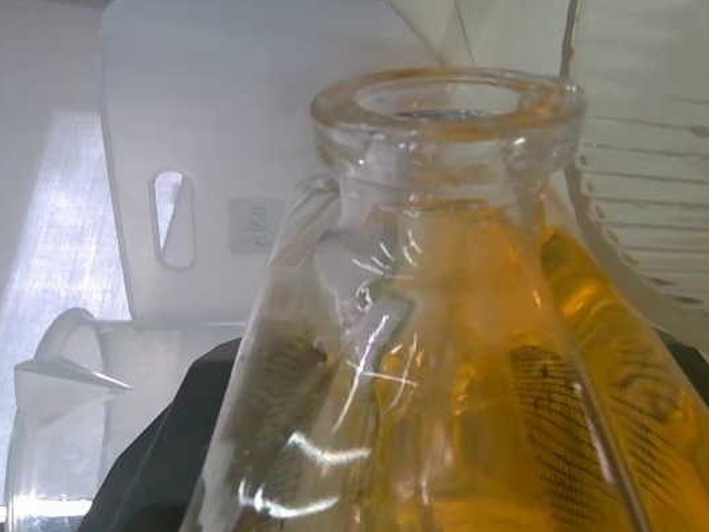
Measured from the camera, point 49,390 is 288 mm away.
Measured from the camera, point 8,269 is 563 mm away.
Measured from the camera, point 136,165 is 335 mm away.
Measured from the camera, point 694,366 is 66 mm away.
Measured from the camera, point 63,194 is 601 mm away.
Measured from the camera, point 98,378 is 300 mm away.
